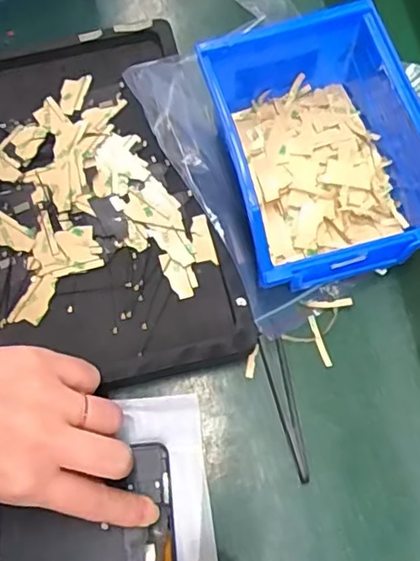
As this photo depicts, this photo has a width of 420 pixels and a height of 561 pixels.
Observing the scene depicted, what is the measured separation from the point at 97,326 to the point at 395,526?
190 mm

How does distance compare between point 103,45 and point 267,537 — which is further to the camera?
point 103,45

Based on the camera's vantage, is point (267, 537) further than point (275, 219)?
No

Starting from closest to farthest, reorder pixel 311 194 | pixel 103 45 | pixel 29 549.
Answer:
1. pixel 29 549
2. pixel 311 194
3. pixel 103 45

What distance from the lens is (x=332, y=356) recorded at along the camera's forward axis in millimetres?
338

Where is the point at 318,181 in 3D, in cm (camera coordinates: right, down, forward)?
(6.4, -5.9, 34.6)

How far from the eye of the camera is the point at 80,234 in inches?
13.77

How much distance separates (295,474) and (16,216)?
227 mm

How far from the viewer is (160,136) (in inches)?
14.42

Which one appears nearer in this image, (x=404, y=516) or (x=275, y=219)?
(x=404, y=516)

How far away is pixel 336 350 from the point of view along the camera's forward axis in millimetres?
339

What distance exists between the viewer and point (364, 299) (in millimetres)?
344

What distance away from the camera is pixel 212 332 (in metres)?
0.320

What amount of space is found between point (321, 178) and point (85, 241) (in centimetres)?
14.7

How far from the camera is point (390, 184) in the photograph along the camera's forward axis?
1.151 ft

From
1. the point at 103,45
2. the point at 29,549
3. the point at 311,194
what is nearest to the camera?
the point at 29,549

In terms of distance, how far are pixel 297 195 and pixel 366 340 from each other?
9.4 centimetres

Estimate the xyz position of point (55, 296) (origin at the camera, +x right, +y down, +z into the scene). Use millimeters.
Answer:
(-92, 9, 338)

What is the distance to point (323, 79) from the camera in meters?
0.382

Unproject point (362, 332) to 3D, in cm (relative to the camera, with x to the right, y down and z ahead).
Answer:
(8.7, 3.0, 33.9)

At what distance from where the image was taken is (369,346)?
13.26 inches

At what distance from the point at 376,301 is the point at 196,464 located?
139 millimetres

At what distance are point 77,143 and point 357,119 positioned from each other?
18.1cm
